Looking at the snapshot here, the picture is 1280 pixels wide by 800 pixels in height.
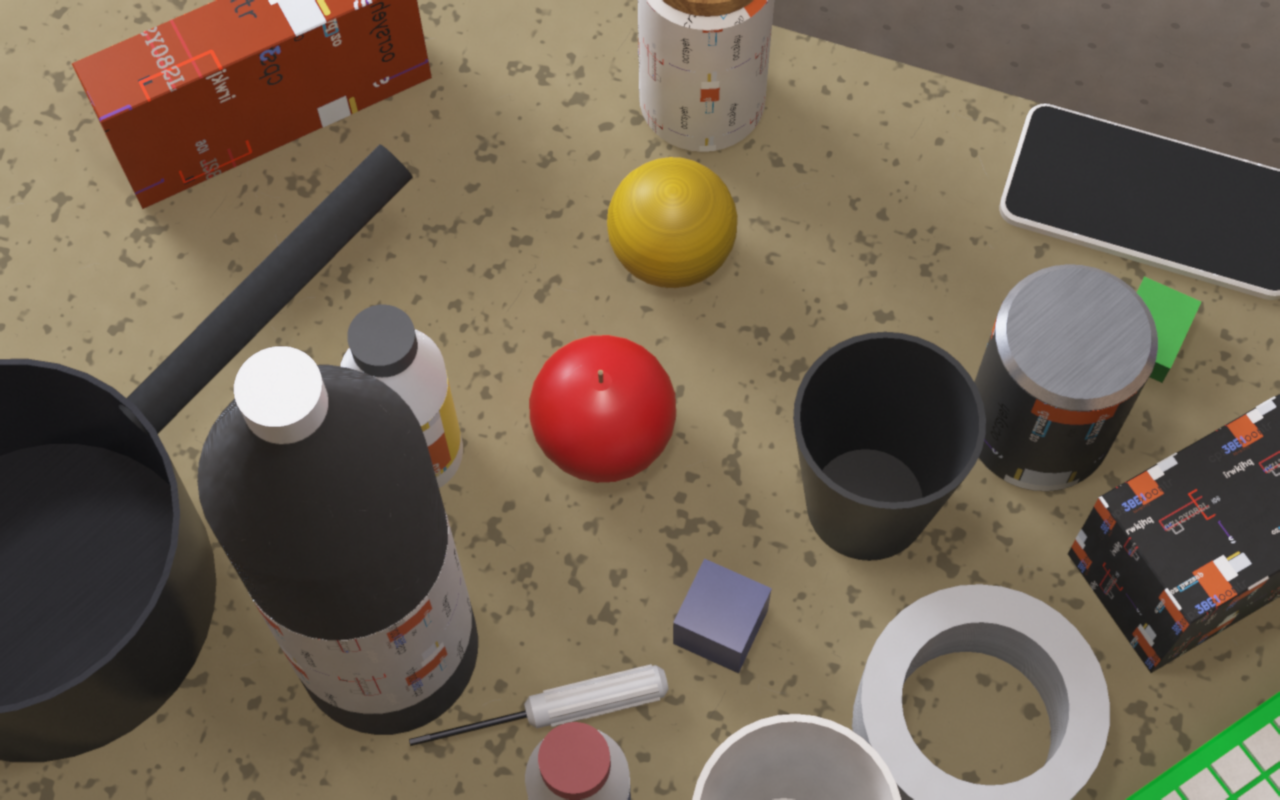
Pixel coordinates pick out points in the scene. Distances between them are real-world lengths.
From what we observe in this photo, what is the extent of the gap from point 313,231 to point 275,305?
3.9cm

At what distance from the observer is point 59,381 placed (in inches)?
37.72

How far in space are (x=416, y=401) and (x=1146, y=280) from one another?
38.3 centimetres

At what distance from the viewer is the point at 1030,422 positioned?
3.107 feet

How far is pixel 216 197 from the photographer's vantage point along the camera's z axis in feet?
3.573

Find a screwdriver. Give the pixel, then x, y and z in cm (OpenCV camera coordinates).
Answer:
(576,701), at (-3.0, 14.2, 96.1)

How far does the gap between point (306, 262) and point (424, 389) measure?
0.084 meters

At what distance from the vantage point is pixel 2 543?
3.306ft

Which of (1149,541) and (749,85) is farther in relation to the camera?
(749,85)

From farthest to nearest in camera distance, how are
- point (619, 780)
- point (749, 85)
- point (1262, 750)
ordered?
1. point (749, 85)
2. point (1262, 750)
3. point (619, 780)

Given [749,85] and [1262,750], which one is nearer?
[1262,750]

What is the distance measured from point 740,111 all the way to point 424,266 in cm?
18.4

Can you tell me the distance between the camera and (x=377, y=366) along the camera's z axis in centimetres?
90.0

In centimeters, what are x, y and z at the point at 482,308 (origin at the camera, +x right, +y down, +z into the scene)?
(-8.2, -4.8, 106.1)

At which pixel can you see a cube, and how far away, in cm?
(721, 615), 95.8 cm

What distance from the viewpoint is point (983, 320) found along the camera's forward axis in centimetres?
105.6

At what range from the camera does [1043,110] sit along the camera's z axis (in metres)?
1.096

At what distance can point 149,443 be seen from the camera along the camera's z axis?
38.06 inches

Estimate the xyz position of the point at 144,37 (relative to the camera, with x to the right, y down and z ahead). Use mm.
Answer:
(-248, -182, 1023)
